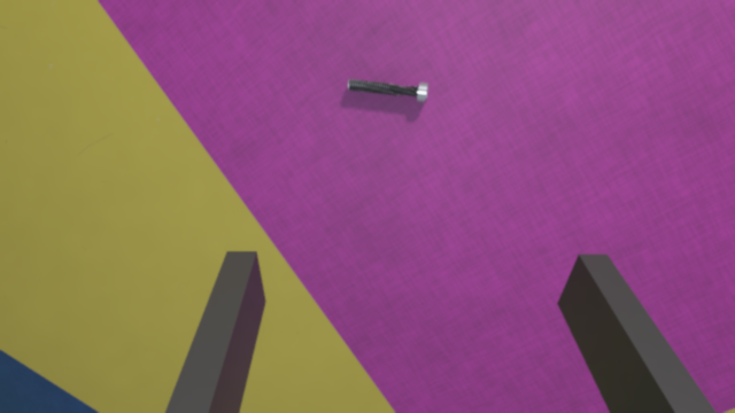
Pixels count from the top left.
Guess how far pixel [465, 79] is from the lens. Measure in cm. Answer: 25.9
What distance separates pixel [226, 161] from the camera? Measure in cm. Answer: 29.4
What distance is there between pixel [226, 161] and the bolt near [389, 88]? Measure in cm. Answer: 12.6
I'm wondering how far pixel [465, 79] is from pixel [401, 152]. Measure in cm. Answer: 6.0
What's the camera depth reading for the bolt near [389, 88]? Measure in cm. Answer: 25.7
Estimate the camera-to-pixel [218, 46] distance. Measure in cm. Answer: 27.4
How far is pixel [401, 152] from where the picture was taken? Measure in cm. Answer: 27.6
